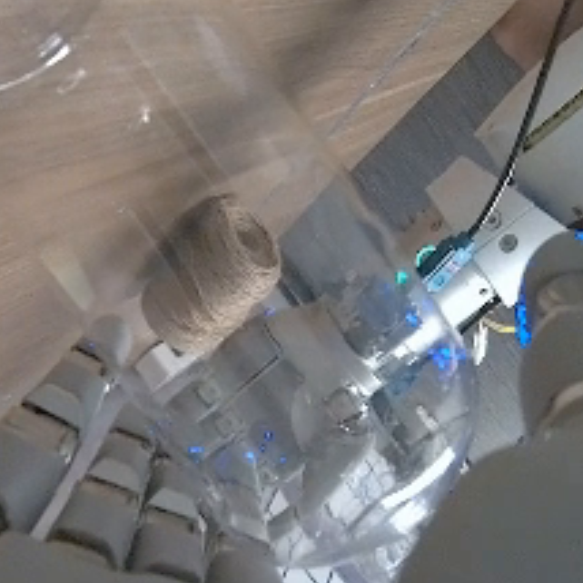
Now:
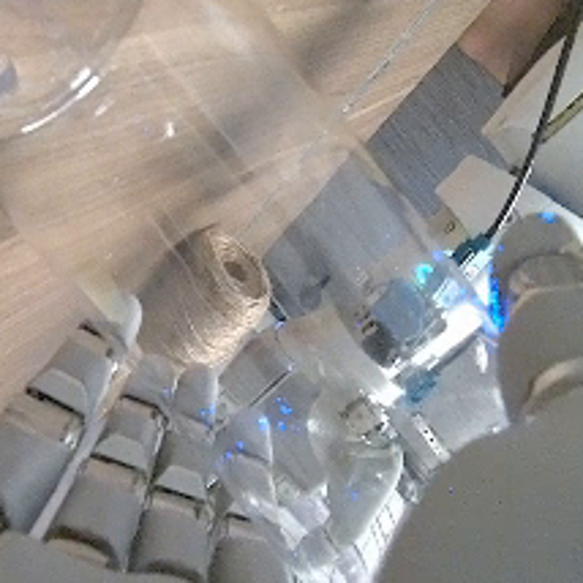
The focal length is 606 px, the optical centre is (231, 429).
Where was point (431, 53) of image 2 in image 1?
[463, 37]
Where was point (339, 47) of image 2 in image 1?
[364, 17]
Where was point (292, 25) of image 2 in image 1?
out of view
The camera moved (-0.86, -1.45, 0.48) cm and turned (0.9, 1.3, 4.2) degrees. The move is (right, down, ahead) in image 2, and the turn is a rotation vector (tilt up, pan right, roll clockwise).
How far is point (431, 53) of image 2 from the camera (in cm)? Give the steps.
In image 1: (463, 37)
Lens distortion: small, but non-square pixels can throw off triangulation
Depth ≈ 53.8 cm
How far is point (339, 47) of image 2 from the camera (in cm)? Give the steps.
In image 1: (364, 17)
Lens distortion: small, but non-square pixels can throw off triangulation
Depth ≈ 32.2 cm
